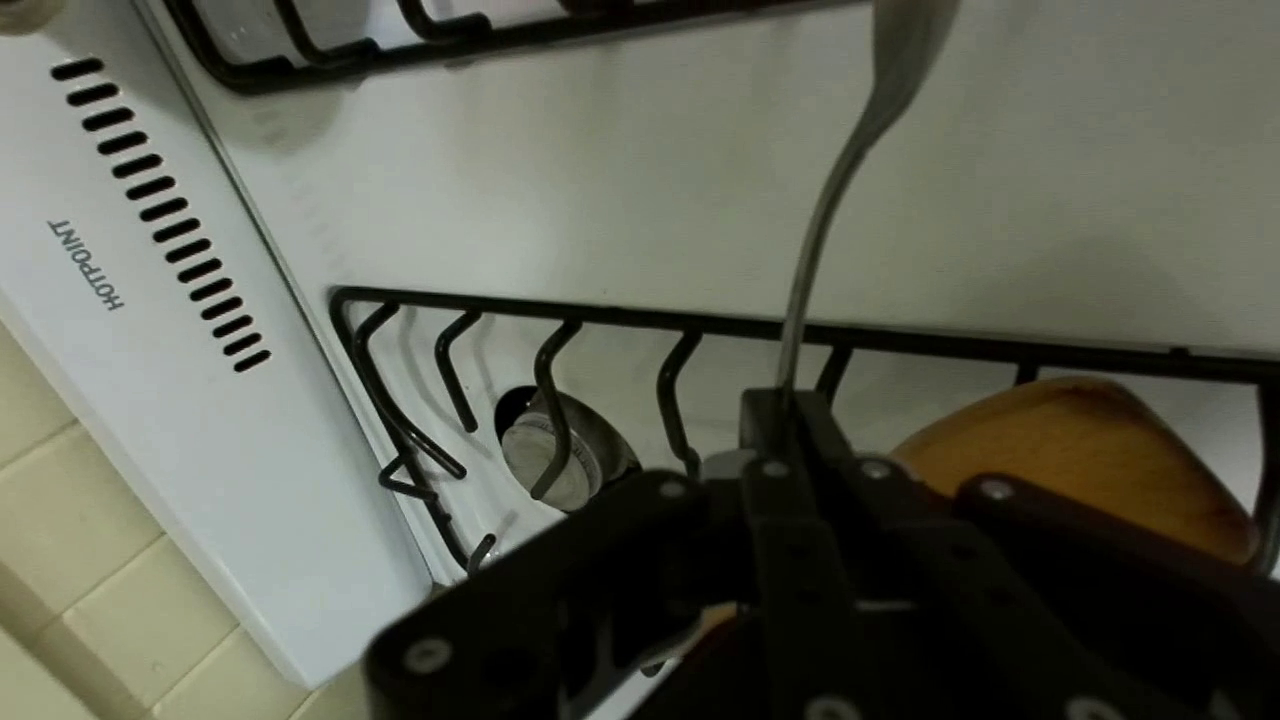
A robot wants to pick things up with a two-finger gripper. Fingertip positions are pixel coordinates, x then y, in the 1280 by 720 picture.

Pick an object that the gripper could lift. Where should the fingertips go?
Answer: [[462, 368], [507, 386]]

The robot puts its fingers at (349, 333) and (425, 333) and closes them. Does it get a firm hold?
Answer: Yes

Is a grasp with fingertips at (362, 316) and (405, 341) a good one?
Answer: Yes

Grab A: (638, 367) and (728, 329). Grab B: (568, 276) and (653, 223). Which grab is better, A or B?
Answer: A

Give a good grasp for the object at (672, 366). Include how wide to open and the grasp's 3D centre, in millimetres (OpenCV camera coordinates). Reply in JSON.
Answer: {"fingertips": [[645, 346], [740, 381]], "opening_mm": 40, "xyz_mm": [18, 0, 279]}

